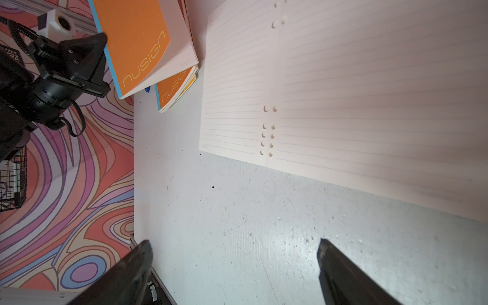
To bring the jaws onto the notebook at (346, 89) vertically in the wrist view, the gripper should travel 6.8 cm up.
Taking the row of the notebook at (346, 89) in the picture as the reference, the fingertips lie below it.
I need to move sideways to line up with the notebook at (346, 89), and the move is 9.0 cm to the right.
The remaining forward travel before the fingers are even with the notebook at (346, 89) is 8.7 cm.
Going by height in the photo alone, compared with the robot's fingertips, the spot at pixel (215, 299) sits lower.
